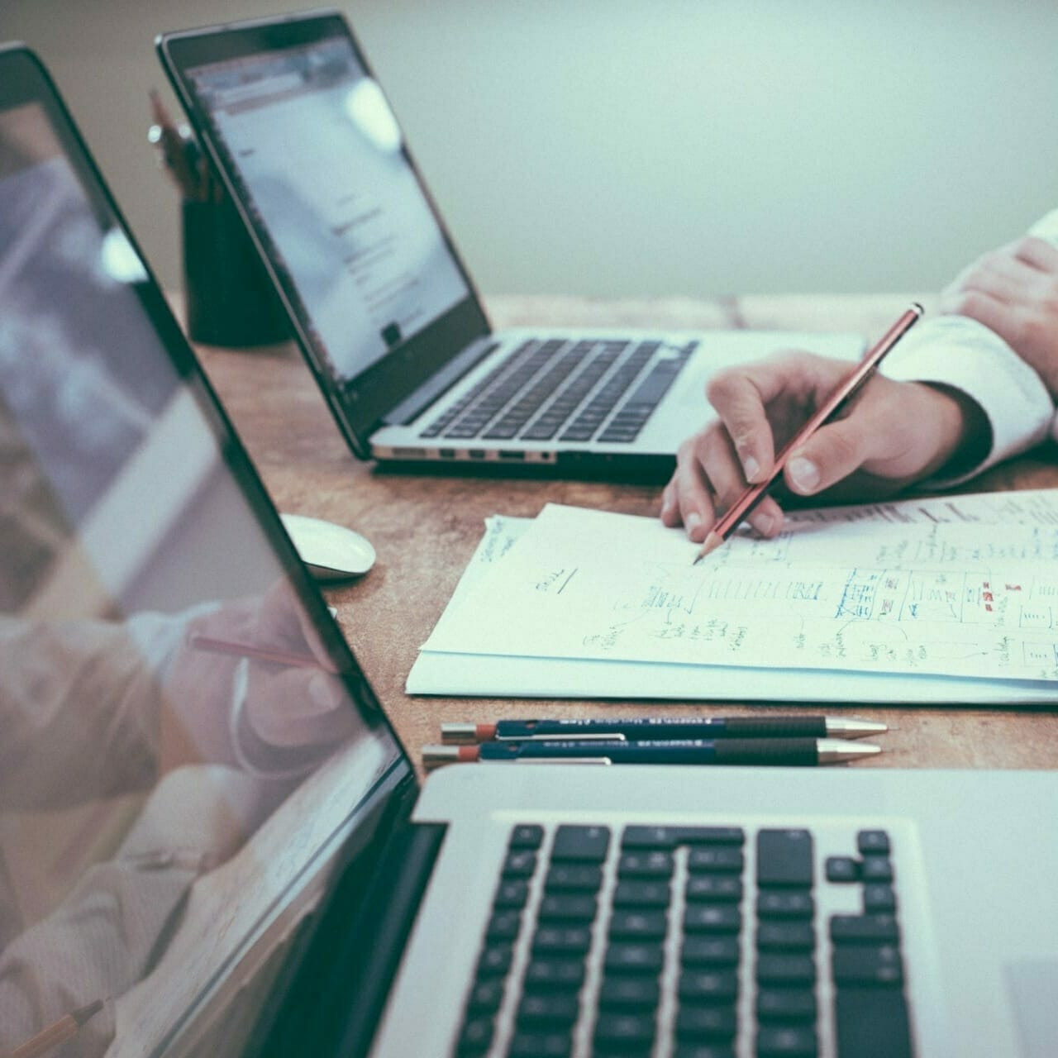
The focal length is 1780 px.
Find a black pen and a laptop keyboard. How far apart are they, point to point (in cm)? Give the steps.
Black pen: at (657, 751), depth ≈ 64.2 cm
Laptop keyboard: at (565, 393), depth ≈ 99.0 cm
Offset across the image ≈ 15.8 cm
Depth offset = 99.0 - 64.2 = 34.8 cm
Straight-line distance = √(offset across the image² + depth offset²) = √(15.8² + 34.8²) = 38.2 cm
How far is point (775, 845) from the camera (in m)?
0.570
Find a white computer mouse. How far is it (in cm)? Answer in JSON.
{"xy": [329, 547], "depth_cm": 80.0}
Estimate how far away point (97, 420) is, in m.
0.551
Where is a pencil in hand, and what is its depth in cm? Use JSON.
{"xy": [809, 430], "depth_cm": 81.9}
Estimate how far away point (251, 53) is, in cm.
97.3
